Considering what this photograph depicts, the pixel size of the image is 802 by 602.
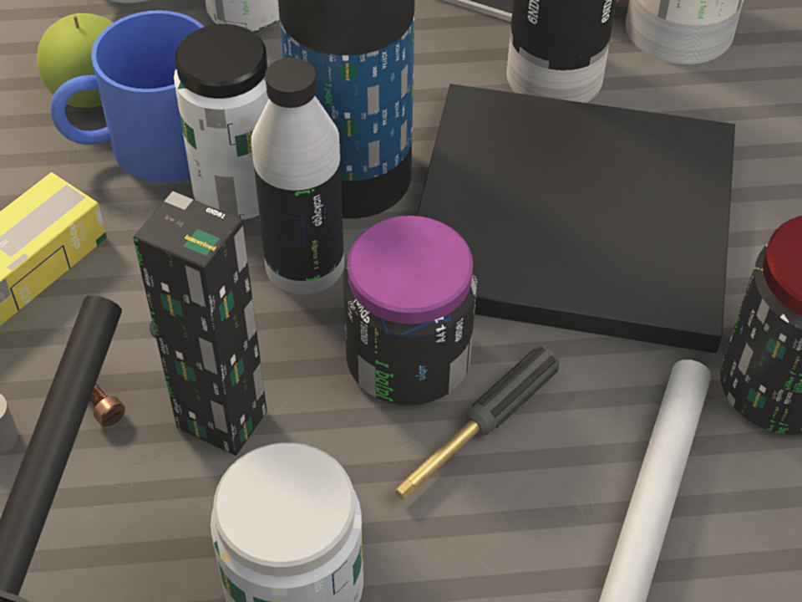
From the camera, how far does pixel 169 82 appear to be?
3.350 feet

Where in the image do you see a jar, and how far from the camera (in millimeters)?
(287, 528), 704 millimeters

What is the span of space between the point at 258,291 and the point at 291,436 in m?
0.12

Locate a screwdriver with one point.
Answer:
(490, 410)

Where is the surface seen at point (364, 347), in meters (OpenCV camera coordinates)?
(-0.022, 0.029, 0.833)

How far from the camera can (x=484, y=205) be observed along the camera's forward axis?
951 mm

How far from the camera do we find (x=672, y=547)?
2.661ft

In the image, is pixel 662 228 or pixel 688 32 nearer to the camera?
pixel 662 228

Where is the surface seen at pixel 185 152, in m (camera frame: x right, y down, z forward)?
(-0.155, -0.107, 0.972)

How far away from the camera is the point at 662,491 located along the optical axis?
2.644 feet

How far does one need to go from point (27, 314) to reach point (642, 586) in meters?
0.45

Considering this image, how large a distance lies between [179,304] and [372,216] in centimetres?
26.0

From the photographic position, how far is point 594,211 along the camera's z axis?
0.95m

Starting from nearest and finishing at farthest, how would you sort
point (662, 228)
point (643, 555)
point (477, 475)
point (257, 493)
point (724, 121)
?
point (257, 493)
point (643, 555)
point (477, 475)
point (662, 228)
point (724, 121)

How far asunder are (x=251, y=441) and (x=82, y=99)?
1.040ft

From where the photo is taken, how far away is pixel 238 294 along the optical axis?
753mm

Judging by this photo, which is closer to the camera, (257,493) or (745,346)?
(257,493)

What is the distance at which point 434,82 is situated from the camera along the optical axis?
1058 millimetres

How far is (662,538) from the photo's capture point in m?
0.79
